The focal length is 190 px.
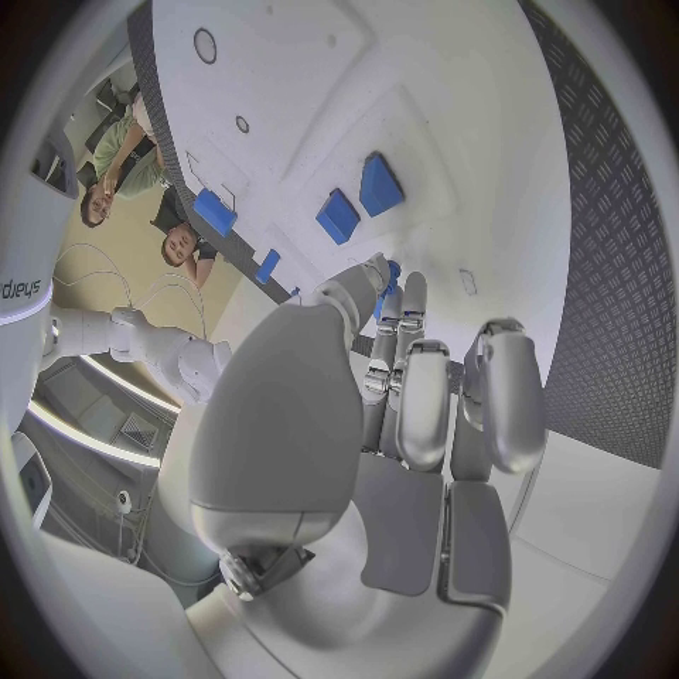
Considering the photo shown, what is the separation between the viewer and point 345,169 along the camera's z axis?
0.089 m

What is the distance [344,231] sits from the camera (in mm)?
107

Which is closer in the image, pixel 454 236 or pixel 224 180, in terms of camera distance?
pixel 454 236

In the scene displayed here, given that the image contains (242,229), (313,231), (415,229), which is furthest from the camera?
(242,229)

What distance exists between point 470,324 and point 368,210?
11.9 cm

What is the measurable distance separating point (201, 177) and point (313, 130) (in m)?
0.161

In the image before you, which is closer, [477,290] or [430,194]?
[430,194]

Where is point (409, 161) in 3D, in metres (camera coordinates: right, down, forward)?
(0.030, -0.065, 0.069)

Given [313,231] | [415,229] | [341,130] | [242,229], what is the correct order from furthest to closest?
[242,229] > [313,231] > [415,229] > [341,130]

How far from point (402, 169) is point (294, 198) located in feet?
0.306

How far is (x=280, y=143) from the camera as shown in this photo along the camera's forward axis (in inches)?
3.61

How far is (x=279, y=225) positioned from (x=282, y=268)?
84 millimetres

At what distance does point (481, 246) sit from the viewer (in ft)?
0.266

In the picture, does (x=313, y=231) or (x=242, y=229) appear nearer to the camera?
(x=313, y=231)

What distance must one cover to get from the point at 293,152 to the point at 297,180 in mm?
23

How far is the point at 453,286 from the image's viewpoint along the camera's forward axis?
0.396ft

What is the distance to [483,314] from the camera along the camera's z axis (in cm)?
12.2

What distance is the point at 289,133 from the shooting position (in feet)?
0.274

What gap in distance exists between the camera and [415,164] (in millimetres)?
69

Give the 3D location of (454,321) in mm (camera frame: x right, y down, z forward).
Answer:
(98, -14, 153)

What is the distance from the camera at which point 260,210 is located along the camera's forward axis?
0.590ft

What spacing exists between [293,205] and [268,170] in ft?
0.105

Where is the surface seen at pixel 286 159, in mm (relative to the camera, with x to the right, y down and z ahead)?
(-37, -95, 101)
